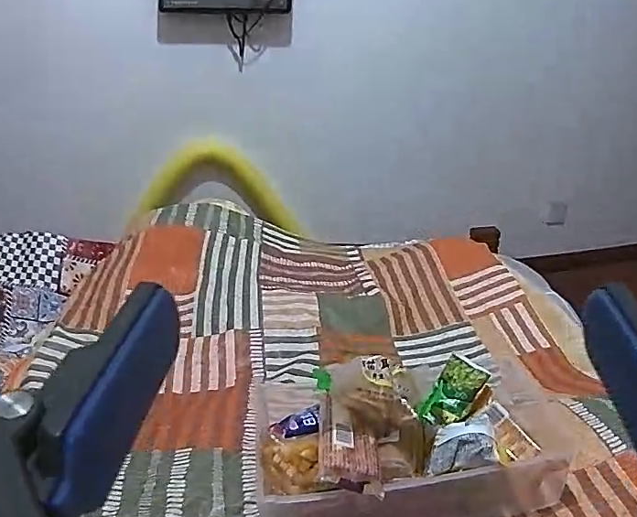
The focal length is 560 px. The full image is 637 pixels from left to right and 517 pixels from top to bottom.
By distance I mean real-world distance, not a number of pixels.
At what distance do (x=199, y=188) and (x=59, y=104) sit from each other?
1.738 ft

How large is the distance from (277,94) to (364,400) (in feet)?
4.587

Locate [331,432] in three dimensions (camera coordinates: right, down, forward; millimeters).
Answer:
(7, 134, 416)

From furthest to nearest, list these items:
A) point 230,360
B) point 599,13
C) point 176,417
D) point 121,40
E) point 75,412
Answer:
point 599,13, point 121,40, point 230,360, point 176,417, point 75,412

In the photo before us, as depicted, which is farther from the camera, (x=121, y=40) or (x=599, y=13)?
(x=599, y=13)

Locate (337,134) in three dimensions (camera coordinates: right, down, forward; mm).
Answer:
(58, -391, 1754)

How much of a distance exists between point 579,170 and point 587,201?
0.470 feet

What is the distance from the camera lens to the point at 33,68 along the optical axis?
5.002 ft

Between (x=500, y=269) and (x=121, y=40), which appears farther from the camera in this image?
(x=121, y=40)

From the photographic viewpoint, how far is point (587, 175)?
1956 millimetres

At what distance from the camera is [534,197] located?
1.963 metres

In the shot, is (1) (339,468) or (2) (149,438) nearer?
(1) (339,468)

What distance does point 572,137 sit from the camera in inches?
73.98

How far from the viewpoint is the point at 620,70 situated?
1.791 m

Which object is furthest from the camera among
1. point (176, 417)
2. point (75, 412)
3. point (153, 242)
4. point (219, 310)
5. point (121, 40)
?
point (121, 40)

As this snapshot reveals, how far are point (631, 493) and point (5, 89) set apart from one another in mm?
1837

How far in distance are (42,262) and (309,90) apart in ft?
3.194

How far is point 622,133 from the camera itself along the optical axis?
6.249 ft

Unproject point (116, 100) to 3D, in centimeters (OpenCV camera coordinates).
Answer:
(-63.3, -45.9, 160.9)

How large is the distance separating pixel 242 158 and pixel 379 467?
1451mm

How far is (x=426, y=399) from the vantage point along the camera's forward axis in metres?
0.483

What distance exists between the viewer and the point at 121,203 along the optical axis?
5.738 ft

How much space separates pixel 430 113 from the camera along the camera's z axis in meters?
1.765
